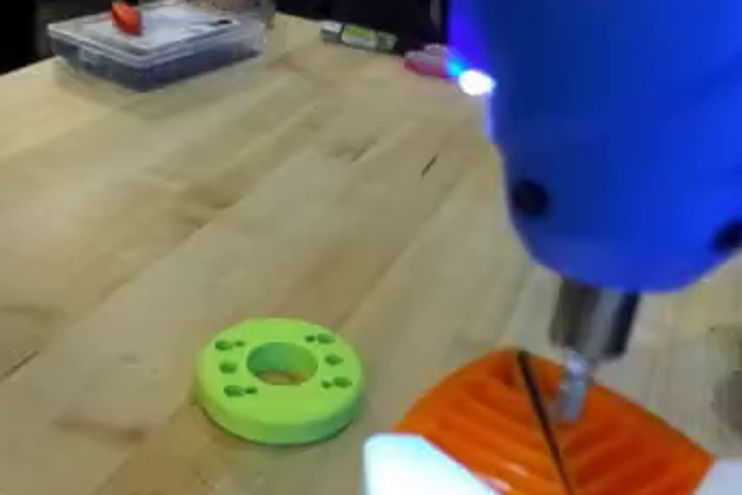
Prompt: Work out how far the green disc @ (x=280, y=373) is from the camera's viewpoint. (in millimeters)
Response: About 435 mm

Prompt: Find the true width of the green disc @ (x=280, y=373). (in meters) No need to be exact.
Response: About 0.08 m

